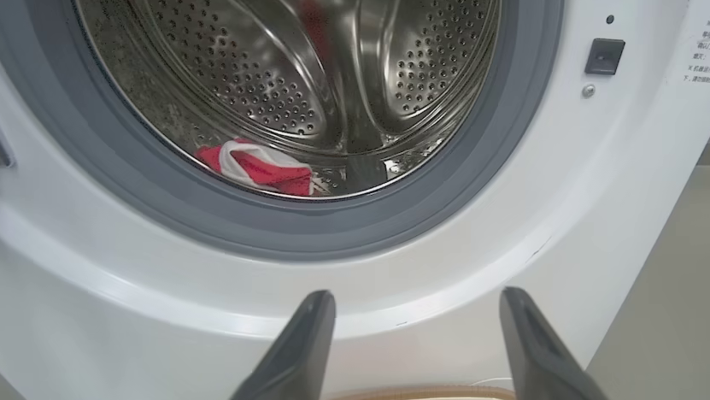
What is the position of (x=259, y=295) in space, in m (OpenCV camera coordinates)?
(-0.082, 0.085, 0.374)

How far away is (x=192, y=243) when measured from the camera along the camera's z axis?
0.343 metres

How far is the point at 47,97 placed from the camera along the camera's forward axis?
10.88 inches

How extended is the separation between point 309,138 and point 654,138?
0.487 m

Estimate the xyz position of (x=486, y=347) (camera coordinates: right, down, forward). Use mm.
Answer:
(132, 149, 396)

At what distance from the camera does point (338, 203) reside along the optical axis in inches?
14.77

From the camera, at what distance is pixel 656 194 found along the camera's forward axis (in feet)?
0.969

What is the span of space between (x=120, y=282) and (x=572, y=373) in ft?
1.193

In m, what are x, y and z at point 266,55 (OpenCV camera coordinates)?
(-0.117, -0.196, 0.609)

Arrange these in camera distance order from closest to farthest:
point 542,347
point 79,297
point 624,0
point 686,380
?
1. point 542,347
2. point 624,0
3. point 79,297
4. point 686,380

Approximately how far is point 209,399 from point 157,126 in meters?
0.267

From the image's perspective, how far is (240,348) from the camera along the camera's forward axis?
1.259 ft

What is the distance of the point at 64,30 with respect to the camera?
287 millimetres

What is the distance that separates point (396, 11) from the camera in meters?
0.544

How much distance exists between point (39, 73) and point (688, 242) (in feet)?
3.362

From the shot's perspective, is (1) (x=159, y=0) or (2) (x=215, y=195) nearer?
(2) (x=215, y=195)

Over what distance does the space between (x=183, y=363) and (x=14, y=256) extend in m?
0.156

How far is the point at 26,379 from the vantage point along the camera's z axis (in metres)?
0.399

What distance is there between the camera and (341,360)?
39.7 centimetres

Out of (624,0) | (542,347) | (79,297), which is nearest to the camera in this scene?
(542,347)

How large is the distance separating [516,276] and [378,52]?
1.215ft

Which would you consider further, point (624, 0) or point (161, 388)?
point (161, 388)
